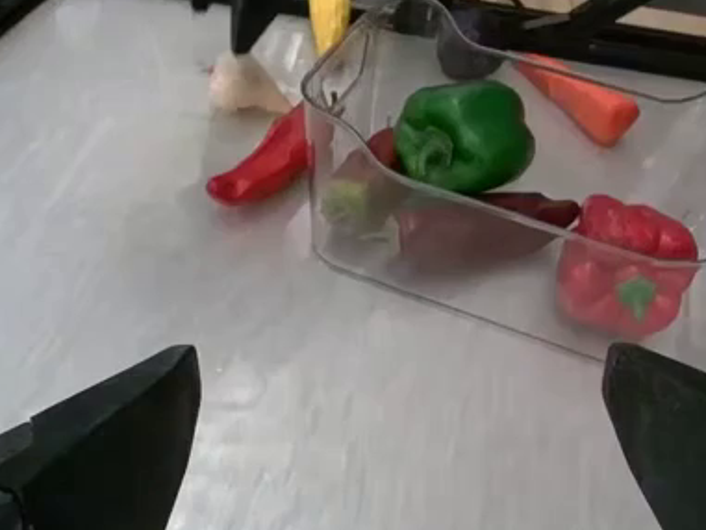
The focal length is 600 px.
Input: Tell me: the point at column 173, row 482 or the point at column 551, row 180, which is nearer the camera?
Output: the point at column 173, row 482
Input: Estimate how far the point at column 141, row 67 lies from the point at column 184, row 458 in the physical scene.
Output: roughly 47.1 cm
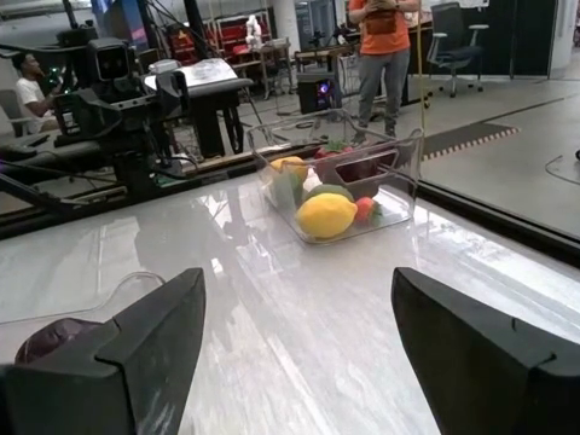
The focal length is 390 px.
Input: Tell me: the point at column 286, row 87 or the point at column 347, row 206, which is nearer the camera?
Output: the point at column 347, row 206
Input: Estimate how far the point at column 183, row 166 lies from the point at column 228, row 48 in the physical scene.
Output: roughly 410.8 cm
